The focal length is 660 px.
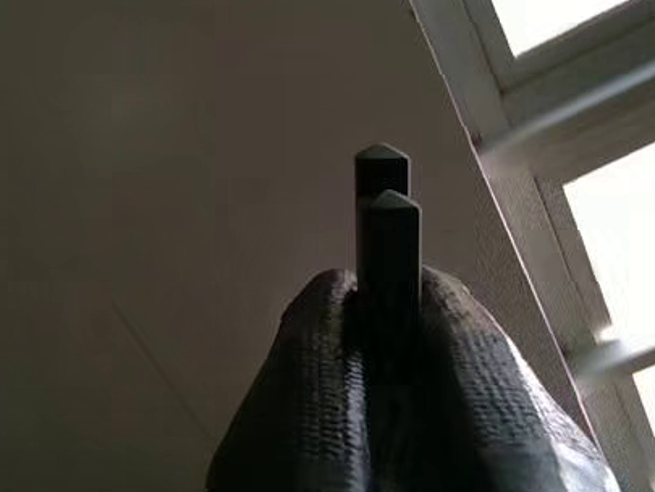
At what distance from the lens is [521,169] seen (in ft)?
1.399

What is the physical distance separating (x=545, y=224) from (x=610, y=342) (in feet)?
0.350

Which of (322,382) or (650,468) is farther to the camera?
(650,468)

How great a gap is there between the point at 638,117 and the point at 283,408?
42.1 cm

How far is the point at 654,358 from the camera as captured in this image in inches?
18.36

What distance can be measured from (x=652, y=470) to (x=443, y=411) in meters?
0.552

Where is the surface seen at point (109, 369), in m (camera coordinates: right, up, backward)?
(-0.135, -0.076, -0.400)

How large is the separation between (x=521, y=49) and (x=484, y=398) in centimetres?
38.1

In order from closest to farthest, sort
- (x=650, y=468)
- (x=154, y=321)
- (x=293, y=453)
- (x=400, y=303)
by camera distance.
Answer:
(x=293, y=453) < (x=400, y=303) < (x=154, y=321) < (x=650, y=468)

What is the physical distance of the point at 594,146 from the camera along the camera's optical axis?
1.403ft

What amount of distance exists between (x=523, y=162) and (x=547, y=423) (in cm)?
38.4

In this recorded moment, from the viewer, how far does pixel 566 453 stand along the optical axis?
61 millimetres

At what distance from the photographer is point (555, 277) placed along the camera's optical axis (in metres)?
0.461

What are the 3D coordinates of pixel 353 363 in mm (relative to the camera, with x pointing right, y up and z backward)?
(3, -13, -72)

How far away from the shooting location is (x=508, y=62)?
0.405 metres

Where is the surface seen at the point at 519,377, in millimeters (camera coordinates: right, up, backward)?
(20, -14, -68)

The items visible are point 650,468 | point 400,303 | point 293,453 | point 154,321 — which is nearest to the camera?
point 293,453

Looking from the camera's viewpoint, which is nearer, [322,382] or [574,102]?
[322,382]

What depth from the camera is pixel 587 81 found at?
1.333 ft

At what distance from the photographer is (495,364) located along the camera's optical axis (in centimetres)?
6.9

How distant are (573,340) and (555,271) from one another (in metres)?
0.069

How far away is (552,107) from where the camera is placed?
0.401 meters

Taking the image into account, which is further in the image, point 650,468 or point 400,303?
point 650,468
